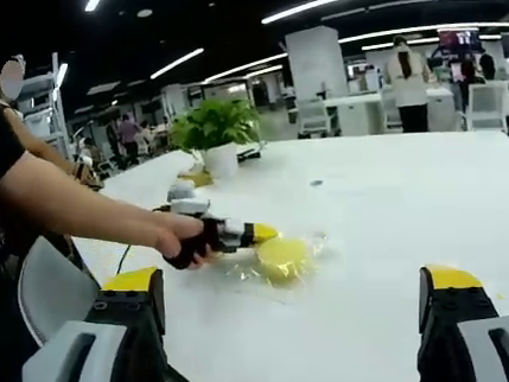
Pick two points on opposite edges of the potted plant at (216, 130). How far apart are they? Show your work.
Physical span ≈ 25.4 cm
Endpoints: (200, 151), (241, 101)
Span in the image = √((241 - 200)² + (151 - 101)²) = 65 px
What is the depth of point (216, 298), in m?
0.343
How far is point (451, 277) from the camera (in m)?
0.083
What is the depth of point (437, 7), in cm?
434.4
